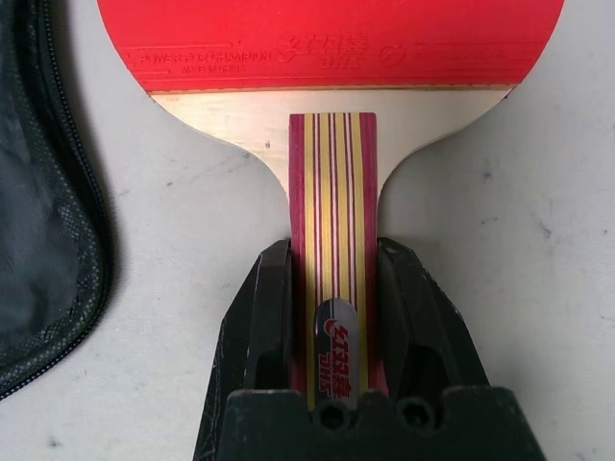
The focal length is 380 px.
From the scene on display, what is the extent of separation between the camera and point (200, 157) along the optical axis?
0.430ft

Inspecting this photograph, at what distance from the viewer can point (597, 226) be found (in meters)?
0.119

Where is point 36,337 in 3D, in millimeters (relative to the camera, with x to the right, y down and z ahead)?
(-89, 36, 125)

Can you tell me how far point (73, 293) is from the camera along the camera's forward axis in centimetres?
12.5

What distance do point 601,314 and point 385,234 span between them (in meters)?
0.071

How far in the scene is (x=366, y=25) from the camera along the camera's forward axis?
0.371 feet

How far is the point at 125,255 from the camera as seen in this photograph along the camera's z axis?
0.431 ft

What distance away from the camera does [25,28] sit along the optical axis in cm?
13.1

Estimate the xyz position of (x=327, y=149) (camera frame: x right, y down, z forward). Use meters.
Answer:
(0.008, -0.025, 0.115)

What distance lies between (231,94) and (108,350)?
9.6cm

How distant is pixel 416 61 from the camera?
114 mm

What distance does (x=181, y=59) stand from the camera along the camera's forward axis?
116 mm

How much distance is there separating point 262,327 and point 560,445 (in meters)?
0.105

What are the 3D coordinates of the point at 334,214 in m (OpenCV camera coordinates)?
(0.010, -0.005, 0.113)

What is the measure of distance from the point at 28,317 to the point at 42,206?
0.123 feet

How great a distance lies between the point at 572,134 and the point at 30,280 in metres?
0.186

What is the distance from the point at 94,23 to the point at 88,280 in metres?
0.094

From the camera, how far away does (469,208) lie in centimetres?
12.3
